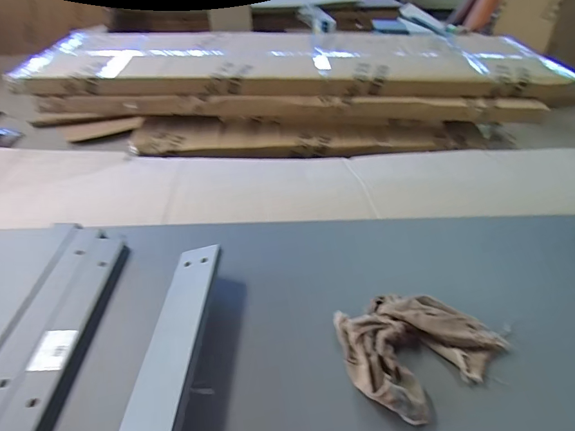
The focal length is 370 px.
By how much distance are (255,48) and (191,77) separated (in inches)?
12.98

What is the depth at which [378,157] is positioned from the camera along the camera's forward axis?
3.426ft

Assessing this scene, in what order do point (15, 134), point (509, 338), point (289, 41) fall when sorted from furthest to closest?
point (15, 134) → point (289, 41) → point (509, 338)

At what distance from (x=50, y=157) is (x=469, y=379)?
3.548ft

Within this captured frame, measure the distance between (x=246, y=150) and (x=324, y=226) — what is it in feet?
1.91

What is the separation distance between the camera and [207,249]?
61.5cm

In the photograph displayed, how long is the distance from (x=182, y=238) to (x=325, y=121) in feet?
2.44

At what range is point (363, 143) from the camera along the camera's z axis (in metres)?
1.25

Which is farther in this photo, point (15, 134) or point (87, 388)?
point (15, 134)

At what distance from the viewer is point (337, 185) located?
2.922 ft

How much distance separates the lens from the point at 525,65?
4.508ft

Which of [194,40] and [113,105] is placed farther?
[194,40]

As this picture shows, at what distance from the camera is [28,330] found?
516mm

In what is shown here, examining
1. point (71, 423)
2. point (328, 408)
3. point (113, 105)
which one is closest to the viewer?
point (71, 423)

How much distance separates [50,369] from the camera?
480 millimetres

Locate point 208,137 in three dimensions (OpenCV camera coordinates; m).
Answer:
(-0.274, -0.270, 1.291)

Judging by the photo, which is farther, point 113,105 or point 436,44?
point 436,44

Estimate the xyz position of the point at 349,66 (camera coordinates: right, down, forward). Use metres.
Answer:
(0.224, -0.537, 1.345)

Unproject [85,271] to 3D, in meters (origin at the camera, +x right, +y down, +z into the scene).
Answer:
(-0.331, 0.092, 0.606)

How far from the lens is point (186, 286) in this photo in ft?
1.81

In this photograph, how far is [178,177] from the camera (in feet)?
3.10

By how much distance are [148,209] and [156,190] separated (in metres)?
0.10

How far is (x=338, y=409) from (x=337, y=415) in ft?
0.04
